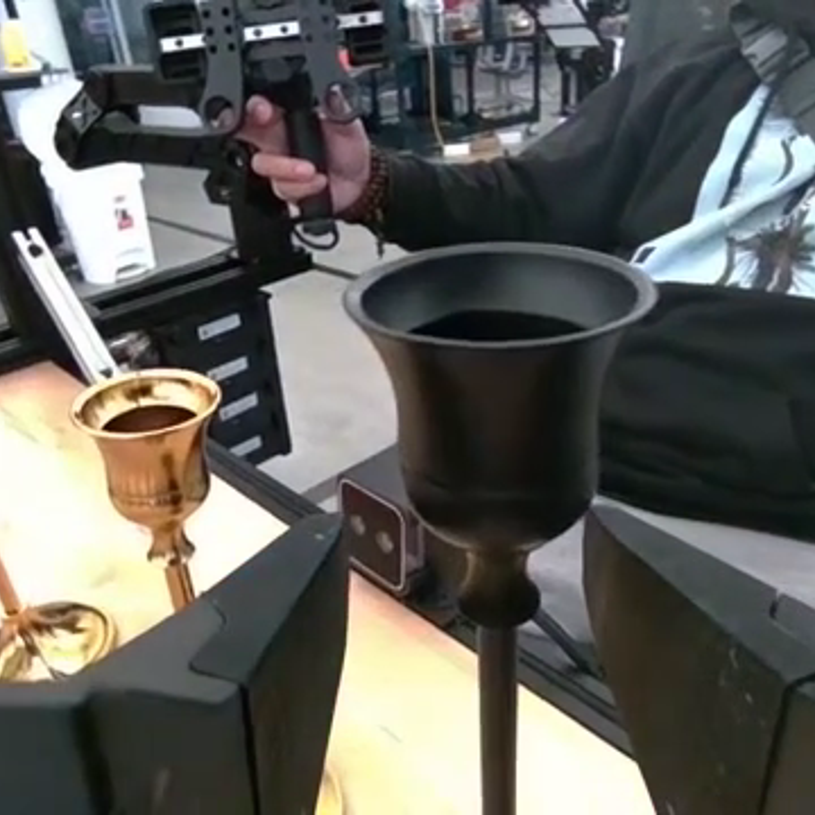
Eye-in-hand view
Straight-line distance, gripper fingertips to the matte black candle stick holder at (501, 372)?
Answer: 0.04 meters.
